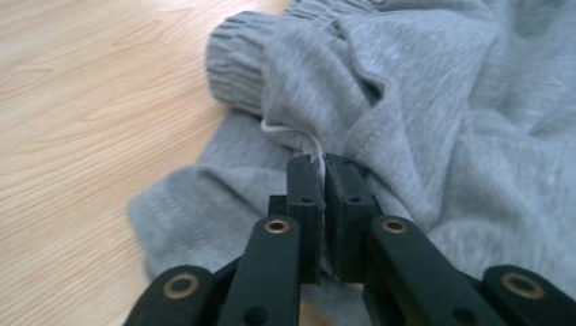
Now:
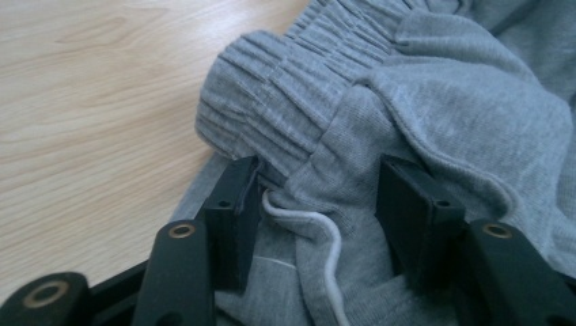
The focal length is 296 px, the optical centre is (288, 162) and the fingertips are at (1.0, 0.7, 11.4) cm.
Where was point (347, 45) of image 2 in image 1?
[334, 10]
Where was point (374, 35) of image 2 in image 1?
[359, 0]
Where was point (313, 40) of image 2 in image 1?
[305, 9]
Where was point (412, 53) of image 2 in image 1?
[389, 9]
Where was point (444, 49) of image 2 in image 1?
[416, 1]
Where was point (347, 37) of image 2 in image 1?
[335, 4]
